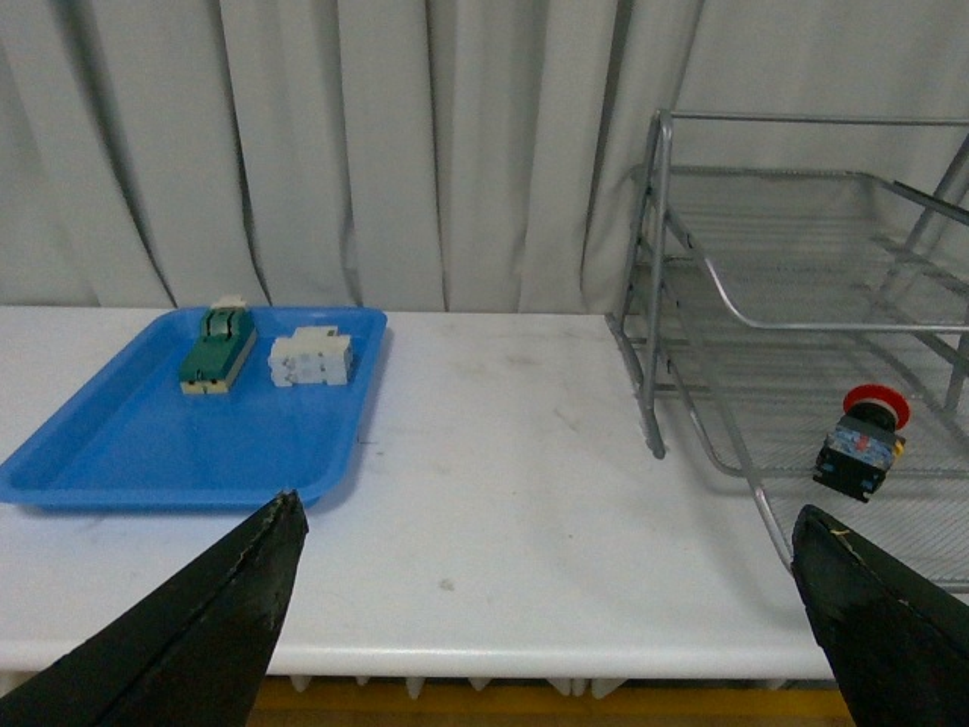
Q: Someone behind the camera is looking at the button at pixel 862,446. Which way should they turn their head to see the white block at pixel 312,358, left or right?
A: left
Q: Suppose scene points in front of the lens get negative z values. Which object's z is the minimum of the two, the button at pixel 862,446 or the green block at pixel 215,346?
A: the green block
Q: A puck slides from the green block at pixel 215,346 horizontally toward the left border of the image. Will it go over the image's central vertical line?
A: no
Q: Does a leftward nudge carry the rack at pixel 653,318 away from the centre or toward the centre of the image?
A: toward the centre
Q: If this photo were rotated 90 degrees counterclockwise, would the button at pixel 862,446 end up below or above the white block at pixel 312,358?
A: above
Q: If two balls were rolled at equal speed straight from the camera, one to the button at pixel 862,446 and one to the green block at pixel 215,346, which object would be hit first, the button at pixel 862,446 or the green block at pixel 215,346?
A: the button
